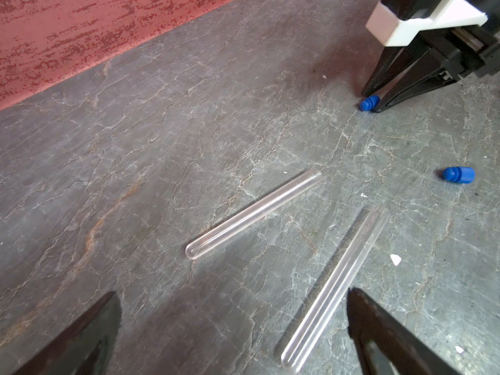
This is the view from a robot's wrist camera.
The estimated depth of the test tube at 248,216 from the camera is 227 millimeters.
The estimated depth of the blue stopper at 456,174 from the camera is 229 millimeters.
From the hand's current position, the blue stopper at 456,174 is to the right.
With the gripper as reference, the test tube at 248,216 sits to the right.
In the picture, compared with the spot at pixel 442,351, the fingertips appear higher.
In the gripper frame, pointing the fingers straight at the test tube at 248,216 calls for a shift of 14 millimeters to the right and 51 millimeters down.
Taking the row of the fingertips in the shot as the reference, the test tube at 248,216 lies above it.
